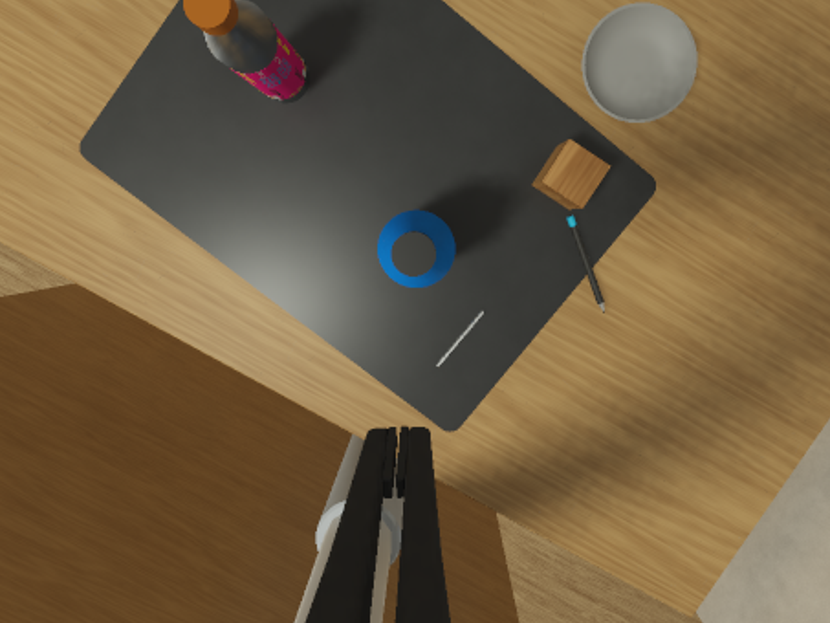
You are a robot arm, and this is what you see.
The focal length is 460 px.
(1) Gripper aimed at the driver bit, within 2 inches?
Solution: No.
(2) How far apart are the fingertips and the cube? [inches] Reply in plain English.
Solution: roughly 13.5 inches
(3) If the hand keeps moving straight where it points, how far until the fingertips are level with the pen? [inches] Reply in plain English.
Solution: Roughly 13.2 inches ahead of the tips.
(4) Distance of the bottle at 416,248 from the lens? [inches] Reply in plain English.
Solution: About 12.1 inches.
(5) Align with the pen: left or right? Reply in plain English.
Solution: Looks like right.
(6) left/right distance from the fingertips to the bottle at 246,41
[inches] Reply in plain English.
Solution: I'd say 4.6 inches left.
(7) What's the sideways correction so the jaws line up with the surface at 220,163? [inches] Reply in plain English.
Solution: Roughly 7.7 inches left.
(8) Fingertips to the surface at 413,13: how far? [inches] Reply in plain English.
Solution: Something like 17.0 inches.
